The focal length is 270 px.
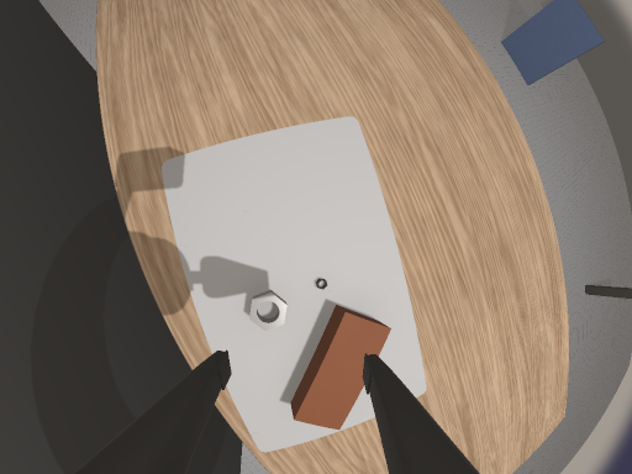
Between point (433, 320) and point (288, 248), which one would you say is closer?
point (288, 248)

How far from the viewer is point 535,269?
0.324 metres

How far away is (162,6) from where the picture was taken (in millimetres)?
238

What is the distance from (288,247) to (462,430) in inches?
14.85

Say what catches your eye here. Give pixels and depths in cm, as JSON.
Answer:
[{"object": "nut", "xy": [268, 321], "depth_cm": 23.9}, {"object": "block", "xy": [337, 368], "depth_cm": 22.6}]

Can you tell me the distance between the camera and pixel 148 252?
0.762ft

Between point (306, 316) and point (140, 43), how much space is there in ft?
1.303

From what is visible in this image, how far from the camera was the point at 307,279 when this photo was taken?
0.849 feet

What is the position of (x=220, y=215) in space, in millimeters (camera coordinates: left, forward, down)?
(92, 246, -21)

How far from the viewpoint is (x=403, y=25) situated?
0.301m

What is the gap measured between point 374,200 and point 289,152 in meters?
0.101

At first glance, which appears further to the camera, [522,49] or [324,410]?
[522,49]

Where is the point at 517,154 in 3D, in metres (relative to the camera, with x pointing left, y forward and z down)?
(-0.318, 0.327, -0.129)

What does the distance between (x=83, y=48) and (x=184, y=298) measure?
1785 mm

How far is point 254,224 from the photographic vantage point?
0.252 m

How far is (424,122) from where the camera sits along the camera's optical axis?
0.964 ft

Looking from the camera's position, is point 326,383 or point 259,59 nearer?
point 326,383

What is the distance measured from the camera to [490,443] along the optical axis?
11.94 inches
